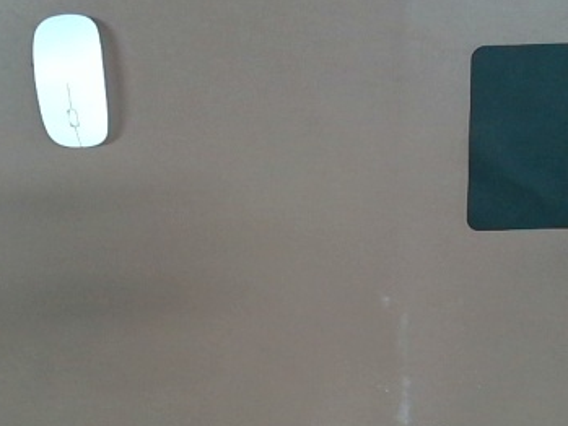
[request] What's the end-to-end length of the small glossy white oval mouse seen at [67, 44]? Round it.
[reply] 4 inches
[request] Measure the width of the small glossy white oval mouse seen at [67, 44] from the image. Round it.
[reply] 2 inches
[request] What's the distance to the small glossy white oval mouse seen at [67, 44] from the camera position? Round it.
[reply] 21 inches
